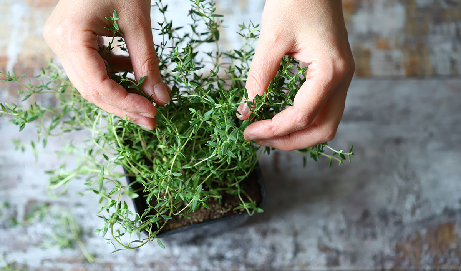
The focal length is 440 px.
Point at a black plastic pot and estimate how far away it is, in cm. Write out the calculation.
Pixel: (208, 224)
Opposite edges: (138, 213), (265, 202)
Span in the image = √((265 − 138)² + (213 − 202)²) = 127 px
Real span ≈ 10.4 cm
Distance from the camera = focal length × real span / span in the image = 440 × 10.4 / 127 = 36.0 cm
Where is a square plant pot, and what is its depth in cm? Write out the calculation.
Pixel: (209, 215)
Opposite edges: (138, 213), (265, 200)
Span in the image = √((265 − 138)² + (213 − 200)²) = 128 px
Real span ≈ 10.2 cm
Distance from the camera = focal length × real span / span in the image = 440 × 10.2 / 128 = 35.1 cm
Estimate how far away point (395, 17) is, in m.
0.486
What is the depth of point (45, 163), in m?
0.439
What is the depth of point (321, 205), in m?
0.436
